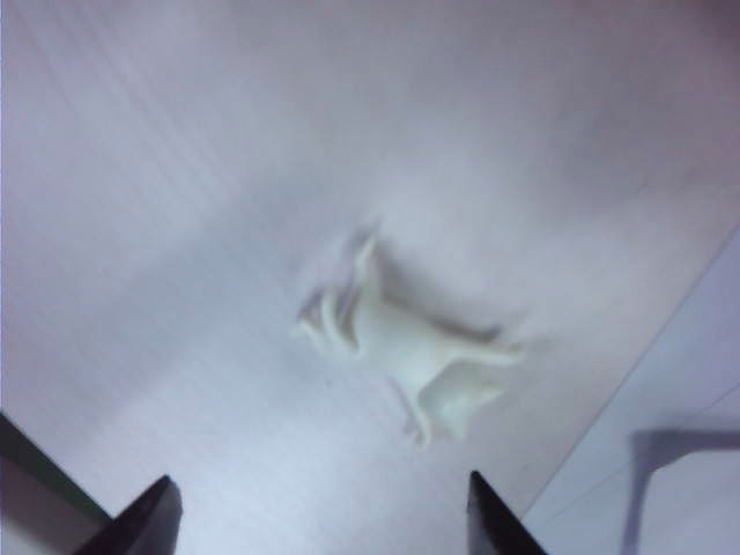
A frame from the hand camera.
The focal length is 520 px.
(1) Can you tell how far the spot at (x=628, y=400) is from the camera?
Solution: Roughly 16.1 cm from the viewpoint.
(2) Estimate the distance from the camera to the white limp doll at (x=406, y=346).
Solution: Somewhere near 15.8 cm.
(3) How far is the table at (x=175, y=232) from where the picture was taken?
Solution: It's 15.3 cm away.
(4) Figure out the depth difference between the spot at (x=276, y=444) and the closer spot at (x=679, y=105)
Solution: About 2.4 cm.
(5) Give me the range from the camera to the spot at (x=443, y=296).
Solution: It's about 15.5 cm away.
